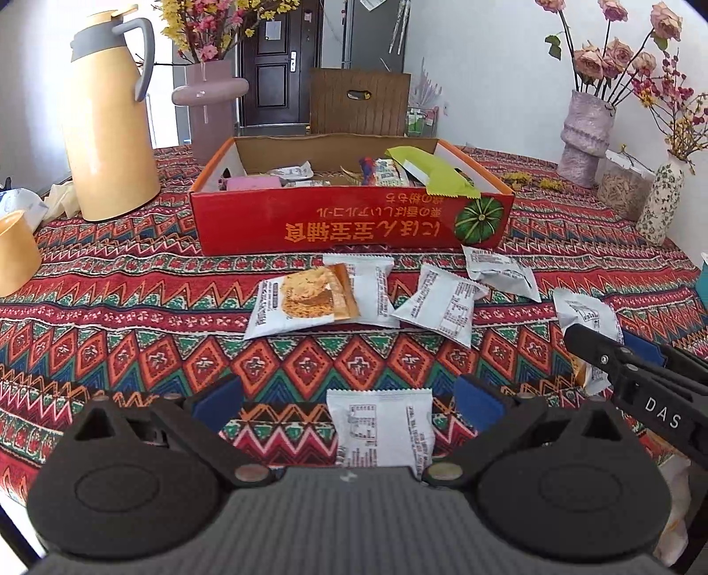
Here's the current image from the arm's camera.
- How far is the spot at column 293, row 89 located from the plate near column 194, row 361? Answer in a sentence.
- I can't find the plate in this picture.
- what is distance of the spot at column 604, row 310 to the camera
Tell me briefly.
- Maybe 0.175 m.
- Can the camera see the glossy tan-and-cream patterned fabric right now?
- no
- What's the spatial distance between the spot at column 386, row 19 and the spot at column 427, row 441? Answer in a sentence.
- That's roughly 3.312 m.
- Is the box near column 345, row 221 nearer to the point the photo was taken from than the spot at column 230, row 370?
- no
